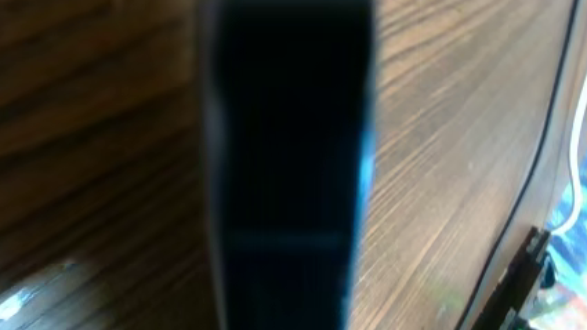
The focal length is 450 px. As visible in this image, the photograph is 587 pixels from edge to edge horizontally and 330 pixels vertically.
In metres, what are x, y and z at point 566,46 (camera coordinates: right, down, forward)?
(0.219, -0.095, 0.359)

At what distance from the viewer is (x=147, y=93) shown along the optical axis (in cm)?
9.2

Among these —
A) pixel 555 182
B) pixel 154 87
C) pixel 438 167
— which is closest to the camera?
pixel 154 87

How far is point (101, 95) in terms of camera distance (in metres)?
0.084

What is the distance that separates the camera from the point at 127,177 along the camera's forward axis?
0.094 metres

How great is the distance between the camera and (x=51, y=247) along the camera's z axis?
8.6 cm

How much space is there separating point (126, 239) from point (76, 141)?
26 millimetres

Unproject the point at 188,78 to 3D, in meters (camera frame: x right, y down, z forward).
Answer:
(-0.023, -0.019, 0.098)

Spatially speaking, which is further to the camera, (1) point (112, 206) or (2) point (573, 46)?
(2) point (573, 46)

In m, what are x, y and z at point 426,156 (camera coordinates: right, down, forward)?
(0.063, -0.004, 0.213)

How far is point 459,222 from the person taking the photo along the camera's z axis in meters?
0.289

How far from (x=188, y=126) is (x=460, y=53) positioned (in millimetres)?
152

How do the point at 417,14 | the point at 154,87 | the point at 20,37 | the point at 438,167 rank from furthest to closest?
1. the point at 438,167
2. the point at 417,14
3. the point at 154,87
4. the point at 20,37

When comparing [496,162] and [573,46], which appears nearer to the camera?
[496,162]

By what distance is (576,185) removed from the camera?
0.528 metres

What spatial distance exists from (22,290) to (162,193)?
0.033 metres

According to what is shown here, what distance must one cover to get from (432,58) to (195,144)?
0.122 metres

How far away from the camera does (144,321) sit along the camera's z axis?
0.360ft

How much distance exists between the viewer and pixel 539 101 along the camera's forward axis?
35.2cm

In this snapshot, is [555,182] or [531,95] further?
[555,182]

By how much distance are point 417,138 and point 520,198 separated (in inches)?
10.23

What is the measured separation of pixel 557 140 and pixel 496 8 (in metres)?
0.286

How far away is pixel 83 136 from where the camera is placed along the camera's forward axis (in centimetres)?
8.4
